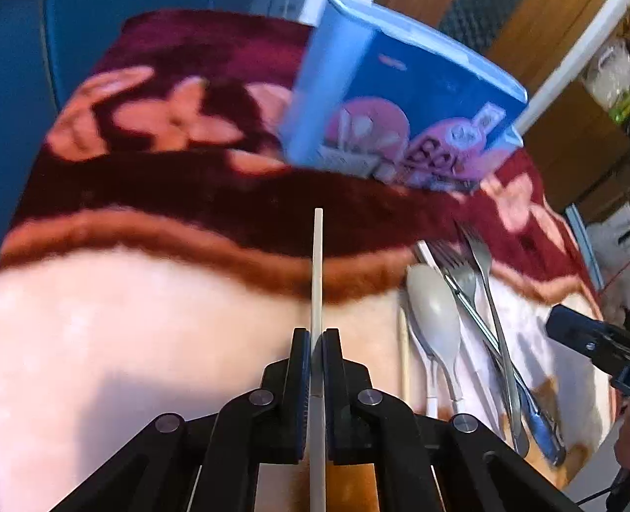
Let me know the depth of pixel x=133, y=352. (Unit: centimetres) The depth is 11.3 cm.
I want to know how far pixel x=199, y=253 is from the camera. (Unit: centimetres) Roughly 14.4 cm from the viewpoint.
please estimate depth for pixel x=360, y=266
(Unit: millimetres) 170 mm or so.
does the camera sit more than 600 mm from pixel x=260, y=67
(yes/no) No
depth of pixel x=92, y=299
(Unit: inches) About 4.6 in from the camera.
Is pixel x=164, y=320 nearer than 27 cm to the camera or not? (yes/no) Yes
